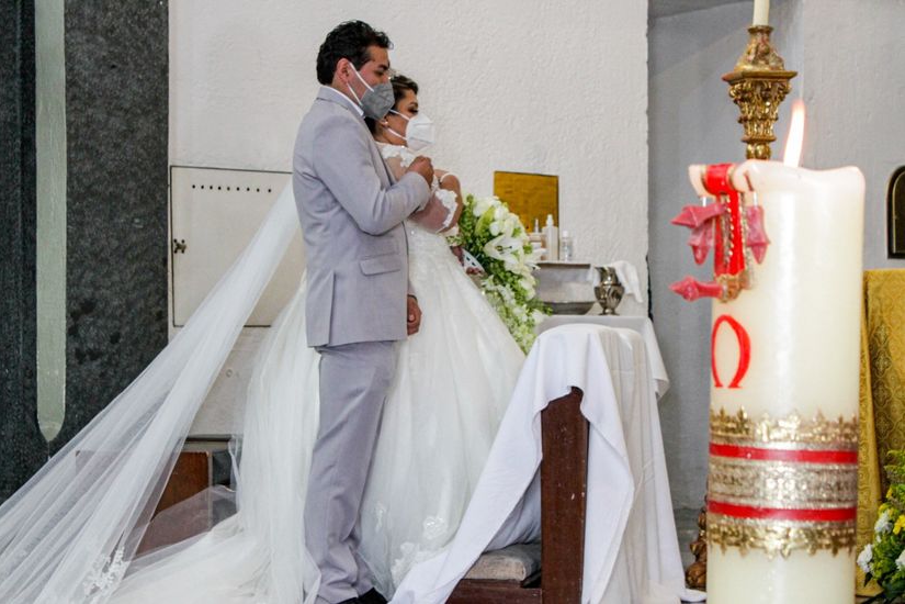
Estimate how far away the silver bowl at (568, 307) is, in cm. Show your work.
Endpoints: (544, 305), (594, 305)
Actual size ≈ 24.4 cm
Size in pixels = 594 − 544 = 50 px
Focal length ≈ 1260 px
Depth = focal length × actual size / size in pixels = 1260 × 24.4 / 50 = 614.9 cm
